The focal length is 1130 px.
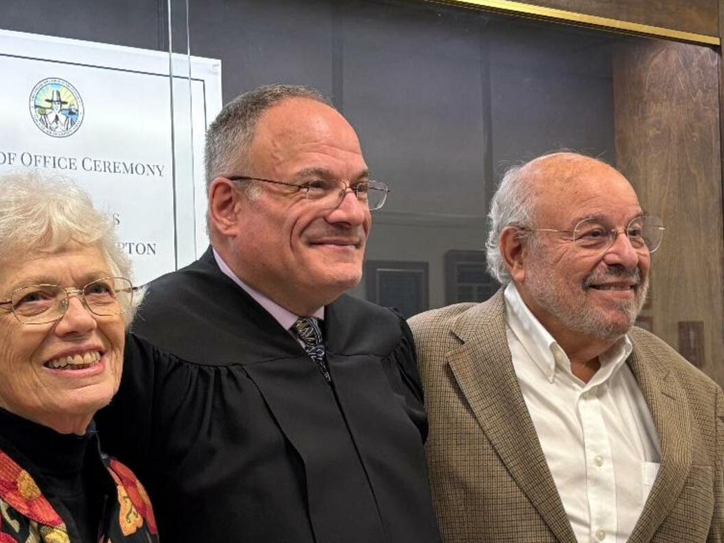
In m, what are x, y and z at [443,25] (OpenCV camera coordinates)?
(0.20, -0.62, 2.90)

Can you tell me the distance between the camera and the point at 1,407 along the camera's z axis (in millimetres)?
1406

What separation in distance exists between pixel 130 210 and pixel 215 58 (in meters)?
0.41

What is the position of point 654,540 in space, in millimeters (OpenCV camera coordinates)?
(540, 497, 2093)

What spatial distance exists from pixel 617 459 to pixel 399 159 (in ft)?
3.33

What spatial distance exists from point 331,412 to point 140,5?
105 centimetres

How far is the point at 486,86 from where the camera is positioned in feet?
9.88

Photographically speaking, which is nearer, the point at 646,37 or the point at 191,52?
the point at 191,52

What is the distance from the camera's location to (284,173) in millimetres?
1863

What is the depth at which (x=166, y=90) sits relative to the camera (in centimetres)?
241

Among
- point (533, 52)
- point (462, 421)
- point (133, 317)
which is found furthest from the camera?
point (533, 52)

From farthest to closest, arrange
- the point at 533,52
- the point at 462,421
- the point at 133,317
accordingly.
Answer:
the point at 533,52 > the point at 462,421 > the point at 133,317

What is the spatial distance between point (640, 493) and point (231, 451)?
33.3 inches

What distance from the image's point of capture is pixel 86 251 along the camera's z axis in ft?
4.91

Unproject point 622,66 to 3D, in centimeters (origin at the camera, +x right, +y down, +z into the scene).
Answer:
(73, -57, 323)

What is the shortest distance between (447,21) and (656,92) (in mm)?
750

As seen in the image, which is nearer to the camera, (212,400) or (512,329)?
(212,400)

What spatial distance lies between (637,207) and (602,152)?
1014 millimetres

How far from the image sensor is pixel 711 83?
3315mm

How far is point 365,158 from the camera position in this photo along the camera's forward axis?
277cm

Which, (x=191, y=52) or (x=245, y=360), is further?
(x=191, y=52)

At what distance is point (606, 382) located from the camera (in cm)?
224

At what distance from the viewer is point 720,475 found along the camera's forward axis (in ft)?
7.50
